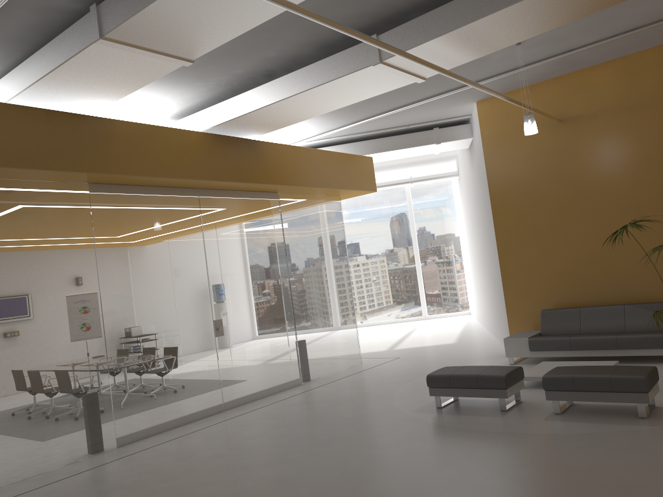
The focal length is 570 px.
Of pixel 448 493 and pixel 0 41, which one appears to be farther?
pixel 0 41

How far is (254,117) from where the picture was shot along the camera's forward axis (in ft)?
25.9

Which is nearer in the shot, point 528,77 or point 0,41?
point 0,41

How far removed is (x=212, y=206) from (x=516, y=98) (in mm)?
5454

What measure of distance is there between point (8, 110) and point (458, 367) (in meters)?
5.88

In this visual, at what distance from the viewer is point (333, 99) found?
7.52m

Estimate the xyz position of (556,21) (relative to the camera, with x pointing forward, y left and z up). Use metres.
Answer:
(5.95, -2.33, 2.35)

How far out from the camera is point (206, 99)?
8.28m

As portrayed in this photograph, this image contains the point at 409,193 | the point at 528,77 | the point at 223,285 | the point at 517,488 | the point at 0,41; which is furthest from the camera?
the point at 409,193

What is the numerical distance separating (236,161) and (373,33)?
2879mm

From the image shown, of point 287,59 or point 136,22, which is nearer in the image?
point 136,22

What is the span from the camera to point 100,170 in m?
6.78

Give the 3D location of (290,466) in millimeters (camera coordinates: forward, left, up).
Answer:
(5431, 389, -2067)

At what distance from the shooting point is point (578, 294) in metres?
9.32

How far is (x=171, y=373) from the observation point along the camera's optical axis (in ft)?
25.5

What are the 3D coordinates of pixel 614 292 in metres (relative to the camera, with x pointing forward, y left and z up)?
(8.98, -4.43, -0.69)

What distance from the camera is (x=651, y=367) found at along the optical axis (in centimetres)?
580

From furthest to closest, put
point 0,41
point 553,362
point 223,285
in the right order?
point 223,285 > point 553,362 > point 0,41

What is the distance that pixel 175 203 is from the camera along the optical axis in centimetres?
817

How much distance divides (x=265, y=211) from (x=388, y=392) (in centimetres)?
357

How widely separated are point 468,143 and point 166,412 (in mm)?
7931

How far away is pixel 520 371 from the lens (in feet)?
21.9

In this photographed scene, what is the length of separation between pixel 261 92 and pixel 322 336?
15.1ft
